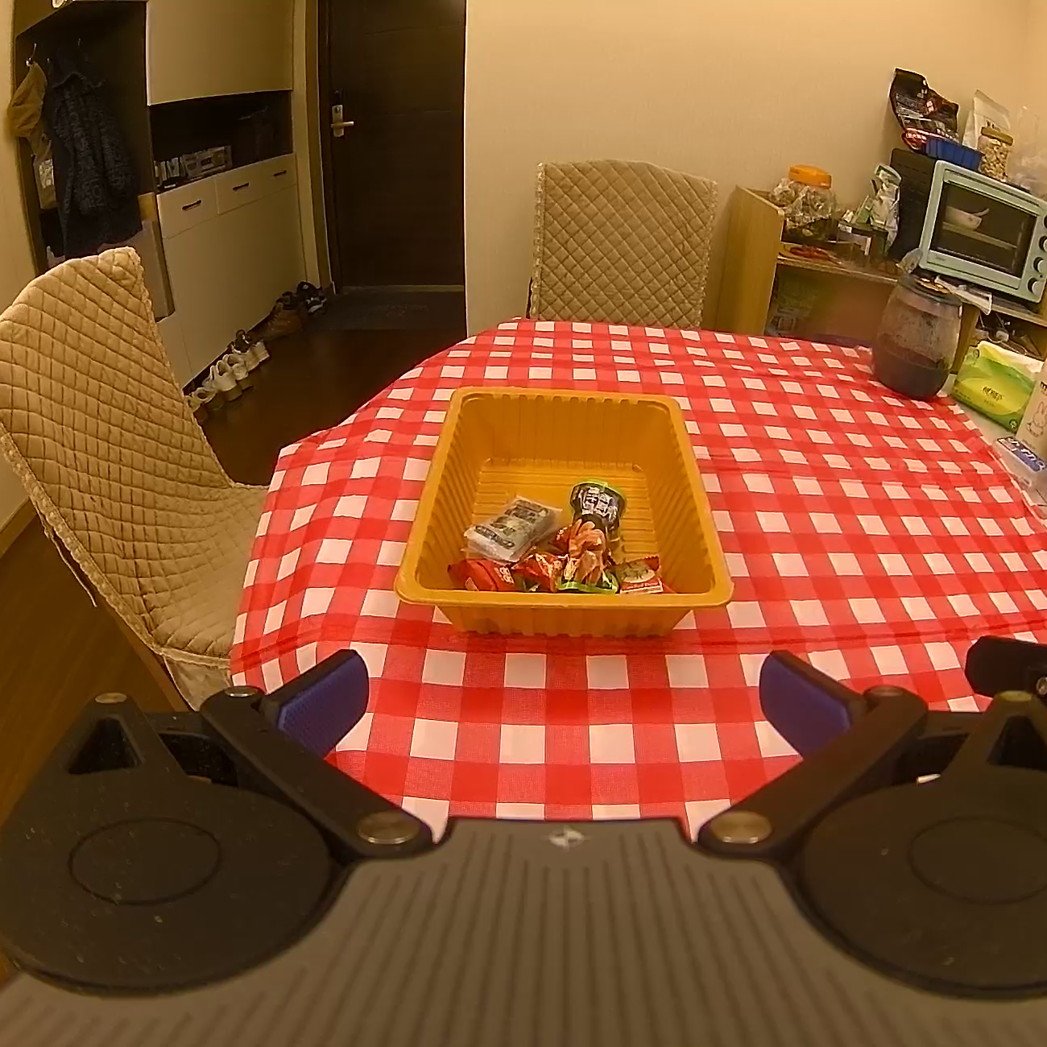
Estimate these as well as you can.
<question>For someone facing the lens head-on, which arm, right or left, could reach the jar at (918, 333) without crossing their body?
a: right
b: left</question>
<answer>b: left</answer>
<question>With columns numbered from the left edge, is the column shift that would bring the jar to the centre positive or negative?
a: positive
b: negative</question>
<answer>b: negative</answer>
